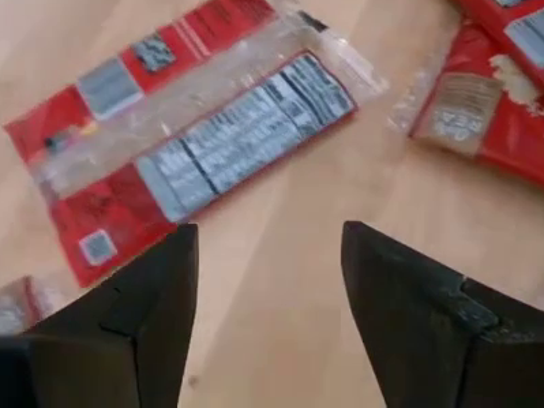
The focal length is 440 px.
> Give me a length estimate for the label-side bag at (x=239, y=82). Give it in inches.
~7 inches
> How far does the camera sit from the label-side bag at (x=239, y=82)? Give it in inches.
~9 inches
